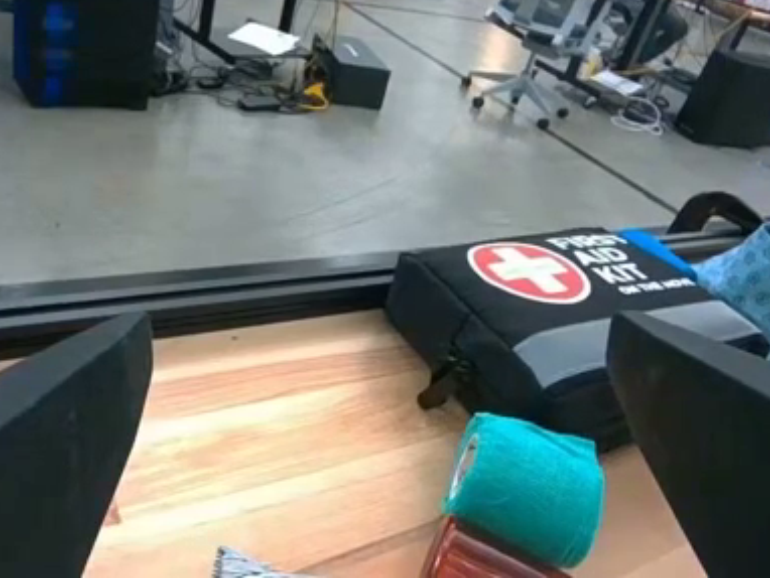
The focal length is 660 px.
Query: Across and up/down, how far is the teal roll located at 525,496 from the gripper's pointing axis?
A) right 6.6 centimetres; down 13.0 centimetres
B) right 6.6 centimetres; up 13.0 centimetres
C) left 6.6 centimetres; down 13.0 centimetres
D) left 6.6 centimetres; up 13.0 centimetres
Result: A
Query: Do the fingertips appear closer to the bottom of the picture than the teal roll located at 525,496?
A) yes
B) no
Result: B
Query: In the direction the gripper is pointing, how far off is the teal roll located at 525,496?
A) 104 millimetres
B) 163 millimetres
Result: A
